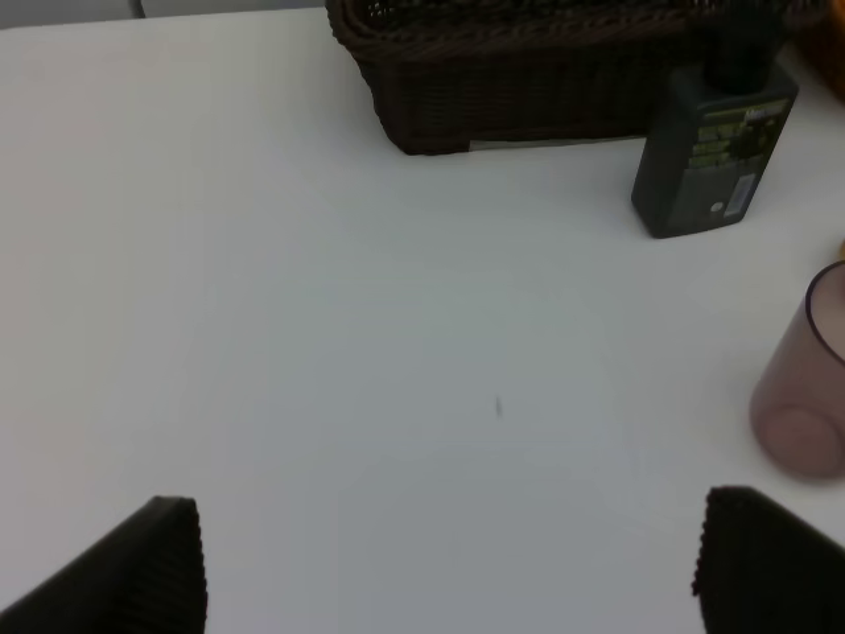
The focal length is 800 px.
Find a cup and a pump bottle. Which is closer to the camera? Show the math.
Cup: at (806, 396), depth ≈ 36.0 cm
Pump bottle: at (714, 160), depth ≈ 46.1 cm
Depths: 36.0 < 46.1
Closer: cup
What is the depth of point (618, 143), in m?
0.569
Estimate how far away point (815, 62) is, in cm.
61.5
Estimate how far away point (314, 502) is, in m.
0.401
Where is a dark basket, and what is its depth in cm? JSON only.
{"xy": [530, 79], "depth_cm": 50.5}
